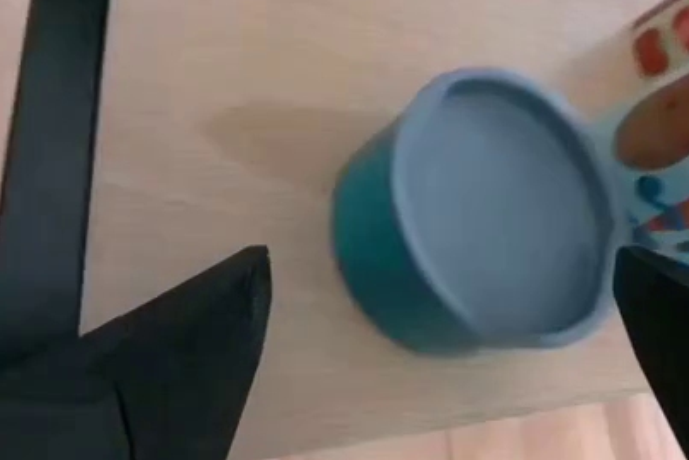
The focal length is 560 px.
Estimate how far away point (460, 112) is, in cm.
13.1
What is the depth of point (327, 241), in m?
0.130
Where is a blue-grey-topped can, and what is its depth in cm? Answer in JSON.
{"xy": [481, 226], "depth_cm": 12.5}
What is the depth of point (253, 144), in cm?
12.9
